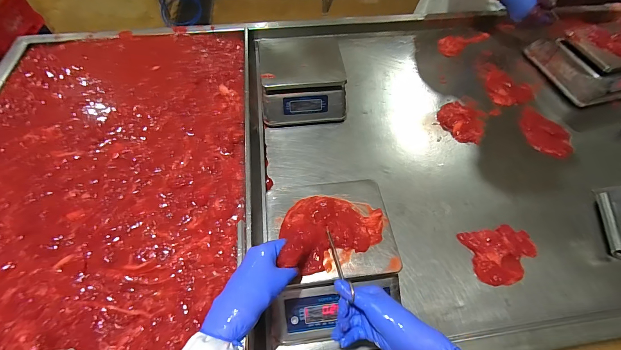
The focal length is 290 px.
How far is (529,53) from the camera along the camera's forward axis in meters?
0.970

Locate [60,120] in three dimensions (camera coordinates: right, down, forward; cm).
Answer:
(-64.7, -14.0, 74.0)

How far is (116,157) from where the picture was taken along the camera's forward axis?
27.10 inches

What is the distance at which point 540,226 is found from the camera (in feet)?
2.142

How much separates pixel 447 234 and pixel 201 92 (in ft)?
2.425

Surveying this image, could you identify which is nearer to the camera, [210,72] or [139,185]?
[139,185]

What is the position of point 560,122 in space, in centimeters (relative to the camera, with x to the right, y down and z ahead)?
(78.0, -16.3, 89.3)

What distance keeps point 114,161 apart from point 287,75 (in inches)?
18.68

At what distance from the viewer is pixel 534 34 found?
3.261 ft

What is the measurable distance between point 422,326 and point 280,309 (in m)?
0.238

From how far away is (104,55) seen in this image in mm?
893

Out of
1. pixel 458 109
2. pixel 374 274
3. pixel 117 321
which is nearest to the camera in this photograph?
pixel 374 274

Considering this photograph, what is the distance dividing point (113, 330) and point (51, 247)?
21.5 cm

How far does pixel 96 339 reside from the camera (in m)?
0.507

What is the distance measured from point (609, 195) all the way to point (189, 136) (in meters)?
1.028

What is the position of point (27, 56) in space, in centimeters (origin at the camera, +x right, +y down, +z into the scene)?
(-89.1, -37.3, 90.2)

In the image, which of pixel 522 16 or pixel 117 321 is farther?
pixel 522 16

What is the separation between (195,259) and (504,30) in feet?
4.194

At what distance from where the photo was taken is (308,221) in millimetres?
512

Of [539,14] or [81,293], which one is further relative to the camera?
[539,14]

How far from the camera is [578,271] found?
23.77 inches

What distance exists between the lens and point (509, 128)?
83.8 centimetres

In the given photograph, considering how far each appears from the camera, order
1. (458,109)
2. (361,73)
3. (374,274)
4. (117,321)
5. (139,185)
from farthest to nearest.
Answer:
(361,73), (458,109), (139,185), (117,321), (374,274)
